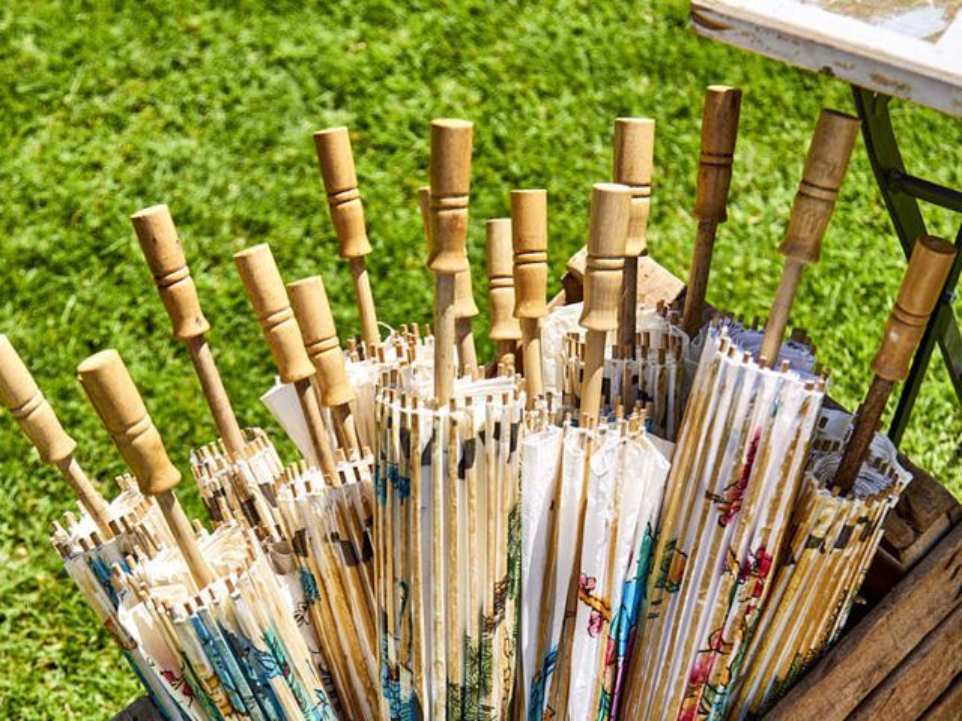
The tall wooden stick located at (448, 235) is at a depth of 1.14 meters.
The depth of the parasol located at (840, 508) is 1.23 meters.
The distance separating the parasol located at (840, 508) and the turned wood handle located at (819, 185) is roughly 0.25 meters.
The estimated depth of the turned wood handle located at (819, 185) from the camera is 1.14 meters.
